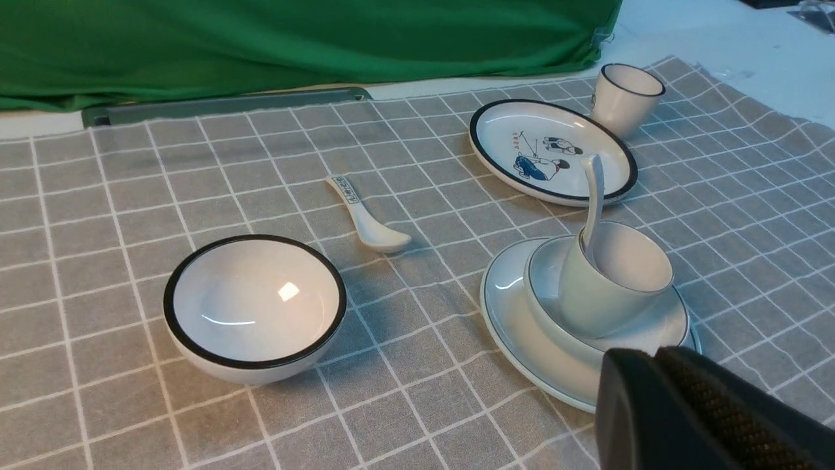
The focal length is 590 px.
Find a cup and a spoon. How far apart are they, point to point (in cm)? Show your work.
Cup: pixel (630, 90), depth ≈ 71.8 cm
Spoon: pixel (381, 239), depth ≈ 50.2 cm
Offset in the image plane ≈ 34.1 cm
Depth offset = 71.8 - 50.2 = 21.6 cm
Straight-line distance = sqrt(offset in the image plane^2 + depth offset^2) = sqrt(34.1^2 + 21.6^2) = 40.4 cm
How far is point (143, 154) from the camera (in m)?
0.531
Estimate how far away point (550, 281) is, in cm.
47.4
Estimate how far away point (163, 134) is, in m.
0.556
